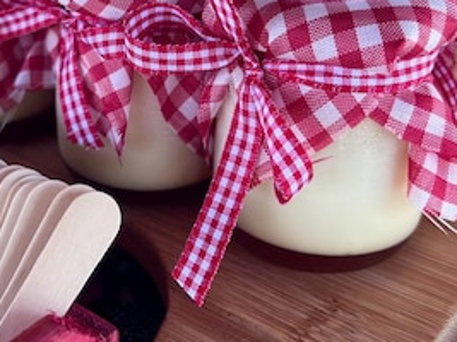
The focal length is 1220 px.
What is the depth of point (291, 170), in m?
0.321
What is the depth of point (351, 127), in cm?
32.2
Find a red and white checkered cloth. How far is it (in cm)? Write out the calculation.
Position in the image: (315, 81)
Endpoints: (213, 115), (456, 23)
Span in pixels = √((456 − 213)² + (115 − 23)²) = 260 px
Physical span ≈ 6.8 cm
Distance = focal length × physical span ÷ span in pixels = 1220 × 6.8 ÷ 260 = 31.9 cm
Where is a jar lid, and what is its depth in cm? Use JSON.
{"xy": [343, 7], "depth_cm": 30.9}
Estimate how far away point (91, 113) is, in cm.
37.6
